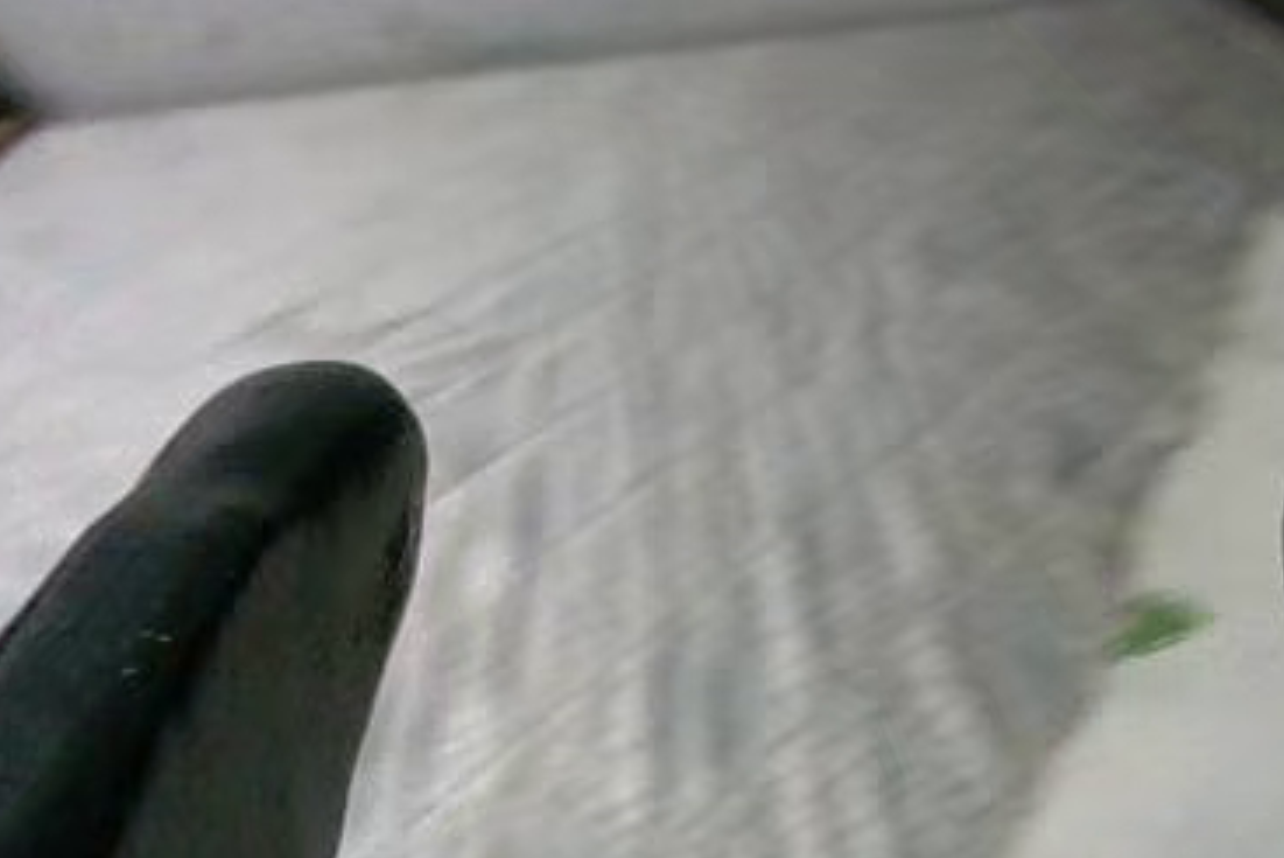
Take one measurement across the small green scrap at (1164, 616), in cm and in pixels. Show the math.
Actual size ~ 3.4 cm
Edges: (1113, 643), (1194, 602)
Apparent size = sqrt((1194 - 1113)**2 + (643 - 602)**2) = 91 px
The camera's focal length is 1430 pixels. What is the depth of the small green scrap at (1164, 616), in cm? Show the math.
Distance = focal length * actual size / apparent size = 1430 * 3.4 / 91 = 53.4 cm
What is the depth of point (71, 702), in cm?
6.4
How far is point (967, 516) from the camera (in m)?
0.758
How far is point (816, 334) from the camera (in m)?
0.934
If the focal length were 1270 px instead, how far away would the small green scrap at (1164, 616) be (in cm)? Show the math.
Distance = focal length * actual size / apparent size = 1270 * 3.4 / 91 = 47.5 cm
